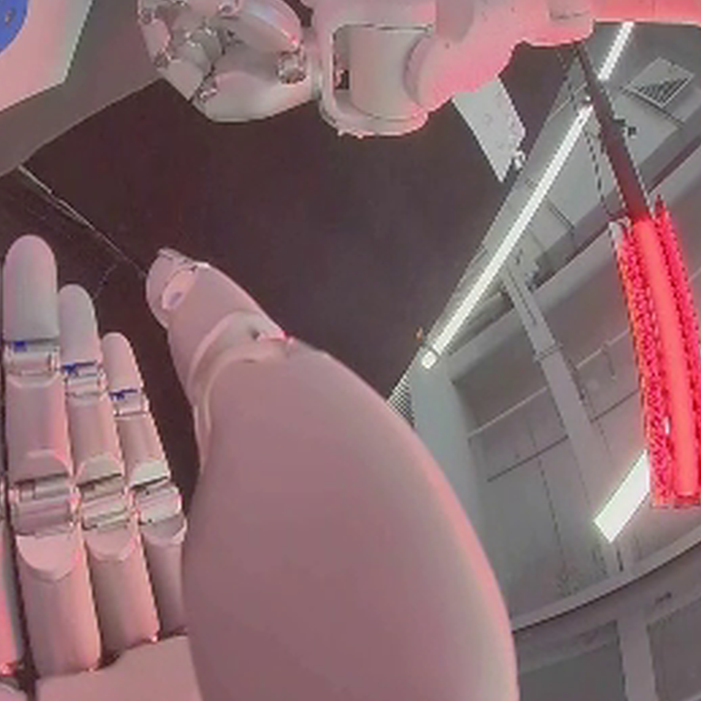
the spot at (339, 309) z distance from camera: 123.7 cm
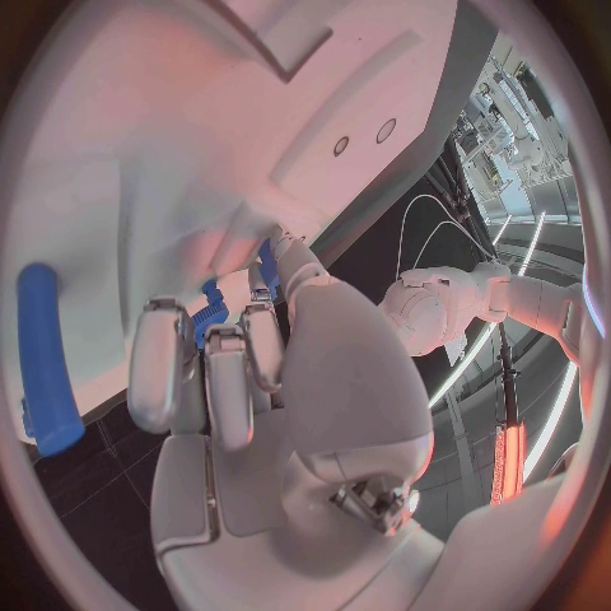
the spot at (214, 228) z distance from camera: 8.8 cm
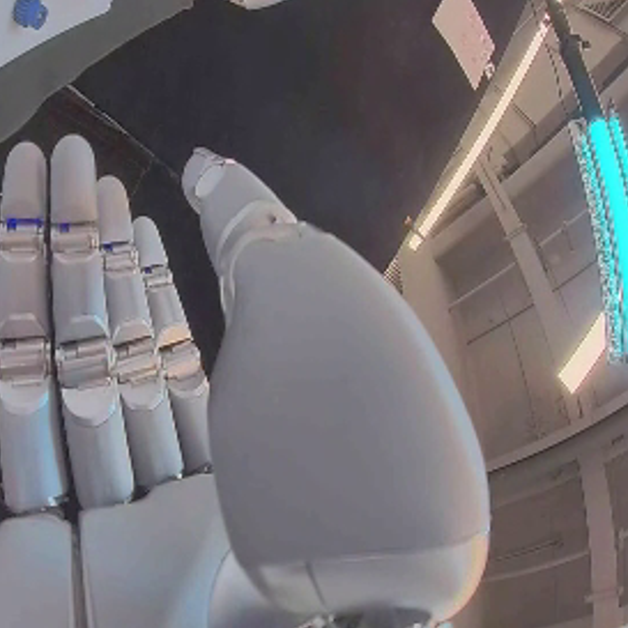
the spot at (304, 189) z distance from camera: 113.1 cm
